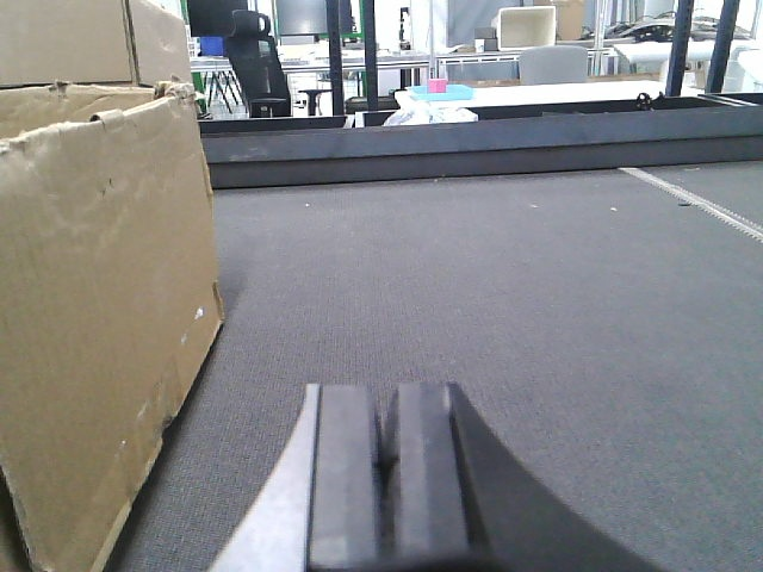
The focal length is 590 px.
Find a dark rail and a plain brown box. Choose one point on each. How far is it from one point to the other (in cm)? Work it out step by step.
Dark rail: pixel (477, 137), depth ≈ 93.9 cm
Plain brown box: pixel (95, 310), depth ≈ 27.6 cm
Difference across the image ≈ 36.5 cm
Depth difference = 93.9 − 27.6 = 66.3 cm
Total distance = √(difference across the image² + depth difference²) = √(36.5² + 66.3²) = 75.7 cm
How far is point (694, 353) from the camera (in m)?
0.43
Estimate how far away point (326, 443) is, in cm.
9.1
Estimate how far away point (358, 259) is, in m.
0.64
